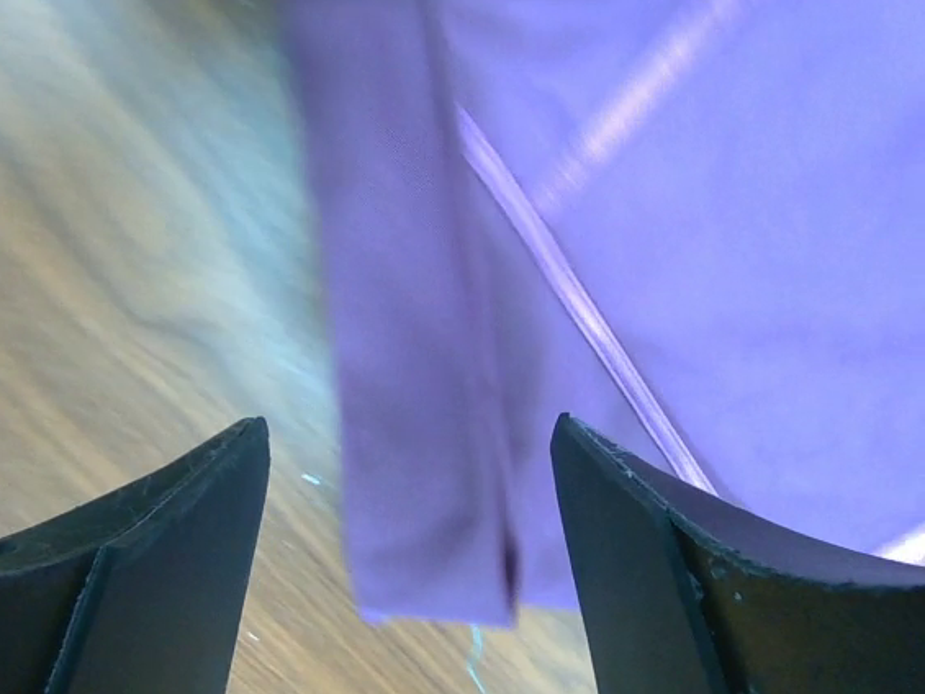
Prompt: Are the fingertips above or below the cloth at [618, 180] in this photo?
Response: The fingertips appear below the cloth at [618, 180] in the photo.

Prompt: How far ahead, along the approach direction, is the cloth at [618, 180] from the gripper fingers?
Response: Something like 7.4 centimetres.

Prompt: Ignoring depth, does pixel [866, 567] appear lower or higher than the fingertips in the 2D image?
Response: In the 2D image, pixel [866, 567] appears lower than the fingertips.

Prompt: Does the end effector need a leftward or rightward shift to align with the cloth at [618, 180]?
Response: Right.

